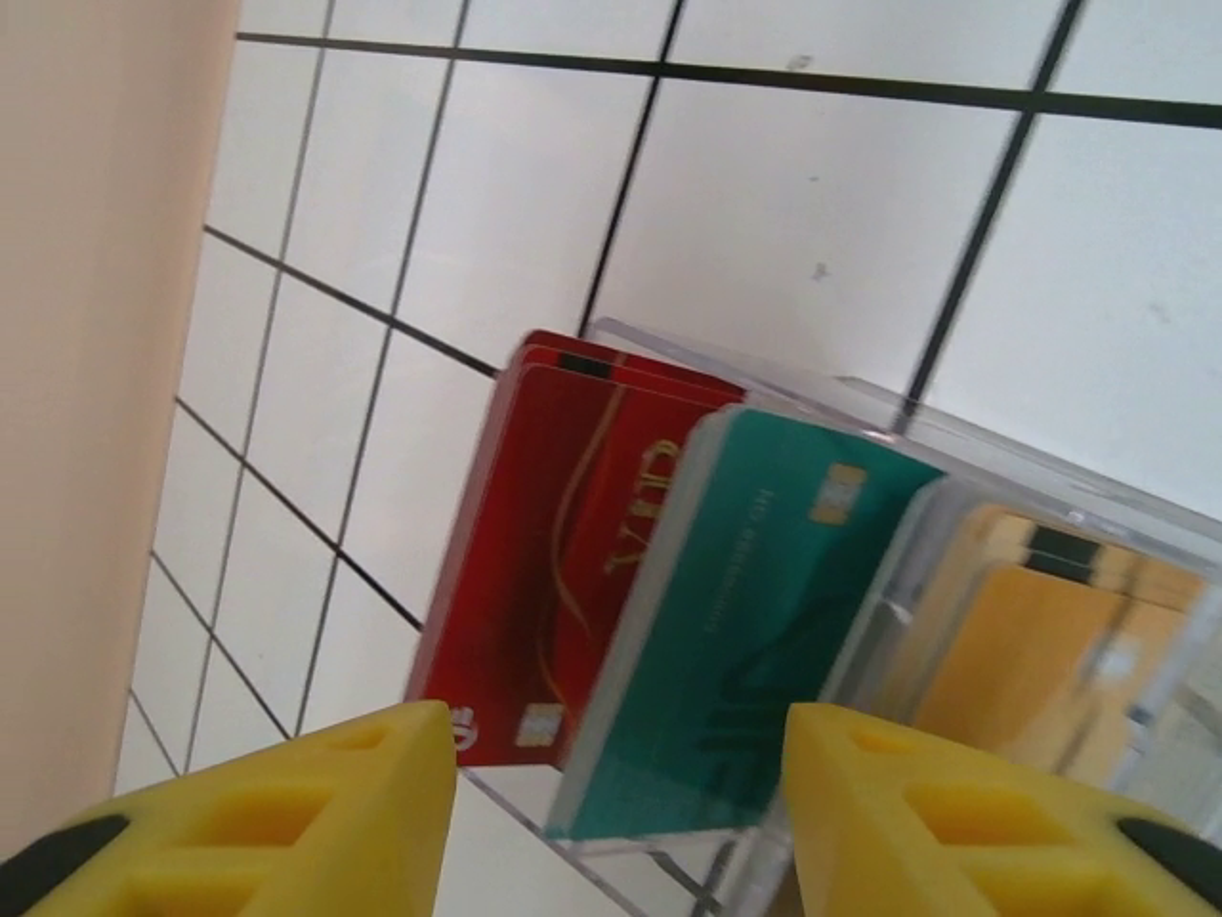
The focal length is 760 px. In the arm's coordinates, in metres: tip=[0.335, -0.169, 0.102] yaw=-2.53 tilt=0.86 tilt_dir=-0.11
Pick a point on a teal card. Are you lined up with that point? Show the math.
Teal card: pixel (745, 648)
Spot straight below the gripper: (812, 669)
Offset right in the image ≈ -0.009 m
Offset up in the image ≈ 0.004 m
Image right, in the arm's axes = (cos(yaw), sin(yaw)) = (cos(-2.53), sin(-2.53)) = (-0.819, -0.574)
Image up, in the arm's axes = (-sin(yaw), cos(yaw)) = (0.574, -0.819)
Move = offset right * image right + offset up * image up = -0.009 * (-0.819, -0.574) + 0.004 * (0.574, -0.819) = (0.010, 0.002) m
Goal = tip + move = (0.335, -0.169) + (0.010, 0.002) = (0.345, -0.167) m
Distance to move = sqrt(0.010^2 + 0.002^2) = 0.010 m
Lined up (within 0.02 m)? 0.010 < 0.02, so yes
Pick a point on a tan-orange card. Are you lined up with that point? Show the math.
Tan-orange card: pixel (1032, 658)
Spot straight below the gripper: (812, 669)
Offset right in the image ≈ 0.035 m
Offset up in the image ≈ 0.006 m
Image right, in the arm's axes = (cos(yaw), sin(yaw)) = (cos(-2.53), sin(-2.53)) = (-0.819, -0.574)
Image up, in the arm's axes = (-sin(yaw), cos(yaw)) = (0.574, -0.819)
Move = offset right * image right + offset up * image up = 0.035 * (-0.819, -0.574) + 0.006 * (0.574, -0.819) = (-0.025, -0.025) m
Goal = tip + move = (0.335, -0.169) + (-0.025, -0.025) = (0.310, -0.194) m
Distance to move = sqrt((-0.025)^2 + (-0.025)^2) = 0.035 m
Lined up (within 0.02 m)? 0.035 >= 0.02, so no
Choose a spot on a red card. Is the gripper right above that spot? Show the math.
Red card: pixel (556, 554)
Spot straight below the gripper: (812, 669)
Offset right in the image ≈ -0.040 m
Offset up in the image ≈ 0.020 m
Image right, in the arm's axes = (cos(yaw), sin(yaw)) = (cos(-2.53), sin(-2.53)) = (-0.819, -0.574)
Image up, in the arm's axes = (-sin(yaw), cos(yaw)) = (0.574, -0.819)
Move = offset right * image right + offset up * image up = -0.040 * (-0.819, -0.574) + 0.020 * (0.574, -0.819) = (0.044, 0.007) m
Goal = tip + move = (0.335, -0.169) + (0.044, 0.007) = (0.379, -0.162) m
Distance to move = sqrt(0.044^2 + 0.007^2) = 0.045 m
Lined up (within 0.02 m)? 0.045 >= 0.02, so no
